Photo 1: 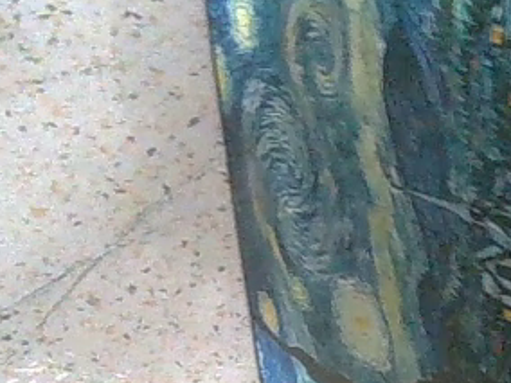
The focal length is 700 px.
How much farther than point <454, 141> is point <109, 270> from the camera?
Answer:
Approx. 12.1 cm
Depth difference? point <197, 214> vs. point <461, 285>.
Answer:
Approx. 11.9 cm
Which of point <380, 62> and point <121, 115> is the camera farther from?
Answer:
Point <121, 115>
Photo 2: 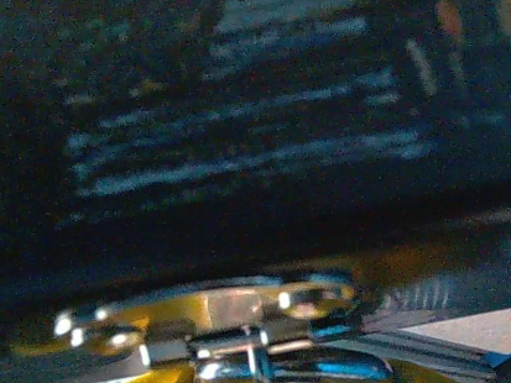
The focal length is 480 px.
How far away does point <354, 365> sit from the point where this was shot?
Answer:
Approx. 7.2 cm
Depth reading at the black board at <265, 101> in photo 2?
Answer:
Approx. 5.5 cm
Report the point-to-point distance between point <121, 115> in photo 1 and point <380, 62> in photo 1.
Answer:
Approx. 11.6 cm
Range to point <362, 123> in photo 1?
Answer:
Approx. 18.1 cm
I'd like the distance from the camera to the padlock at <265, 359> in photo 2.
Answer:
Approx. 7.1 cm
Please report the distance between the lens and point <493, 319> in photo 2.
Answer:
Approx. 57.0 cm
